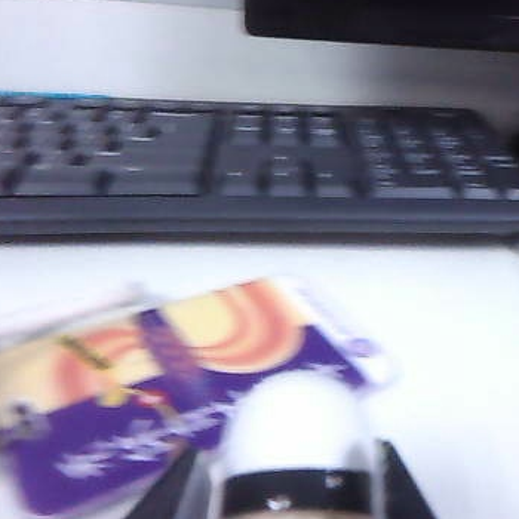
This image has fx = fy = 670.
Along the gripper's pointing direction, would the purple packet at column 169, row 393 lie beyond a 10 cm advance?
no
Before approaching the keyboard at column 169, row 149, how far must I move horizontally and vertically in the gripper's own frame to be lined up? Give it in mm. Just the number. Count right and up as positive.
[-78, -51]
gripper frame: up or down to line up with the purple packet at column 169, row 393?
down
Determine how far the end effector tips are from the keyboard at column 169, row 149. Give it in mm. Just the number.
232
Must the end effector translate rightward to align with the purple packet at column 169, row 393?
no
